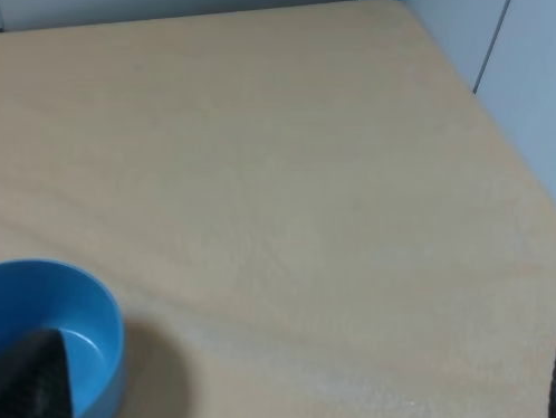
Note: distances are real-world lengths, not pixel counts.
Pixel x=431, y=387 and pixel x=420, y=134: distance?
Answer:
~0.230m
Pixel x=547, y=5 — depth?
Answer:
~0.491m
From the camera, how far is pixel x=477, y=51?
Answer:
~0.592m
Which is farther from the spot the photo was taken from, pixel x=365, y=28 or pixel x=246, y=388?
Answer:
Pixel x=365, y=28
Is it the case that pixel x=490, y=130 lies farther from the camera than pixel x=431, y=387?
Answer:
Yes
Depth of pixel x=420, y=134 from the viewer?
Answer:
~0.570m
